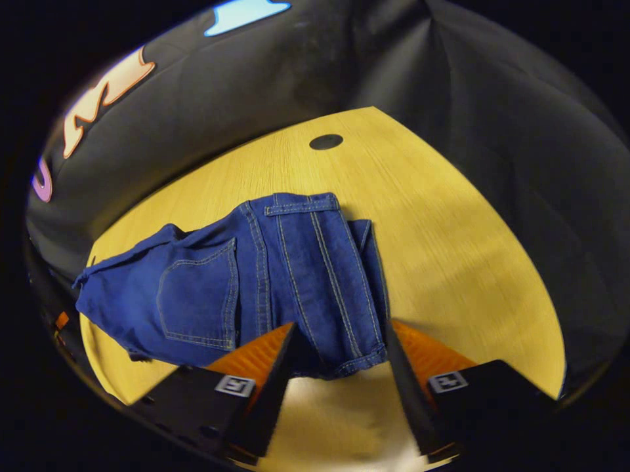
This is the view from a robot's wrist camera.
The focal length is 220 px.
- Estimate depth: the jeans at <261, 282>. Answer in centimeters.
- 17.0cm
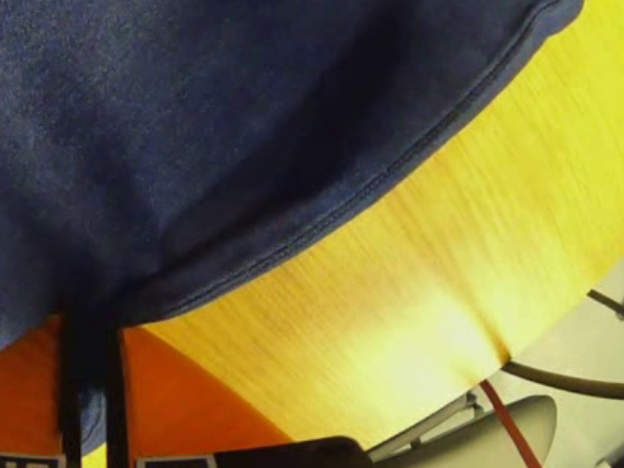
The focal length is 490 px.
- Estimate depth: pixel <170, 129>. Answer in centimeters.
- 10.3cm
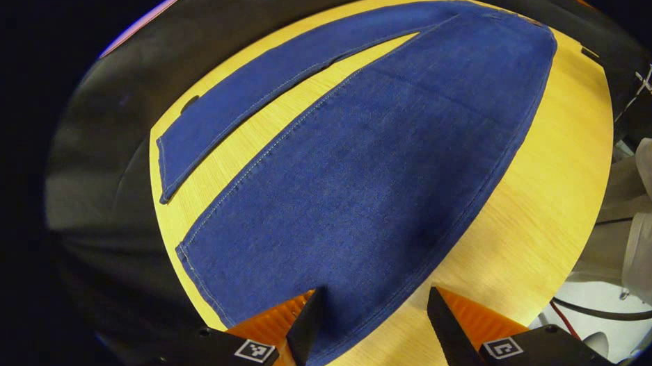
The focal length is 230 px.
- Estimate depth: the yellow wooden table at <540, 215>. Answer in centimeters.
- 9.9cm
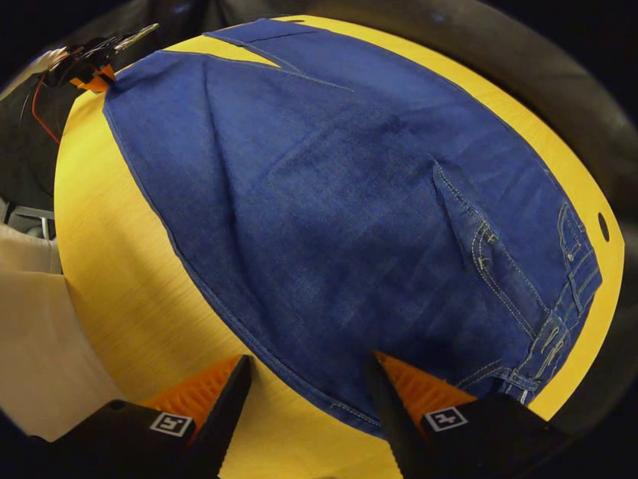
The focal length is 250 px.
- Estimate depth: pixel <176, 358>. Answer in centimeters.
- 12.6cm
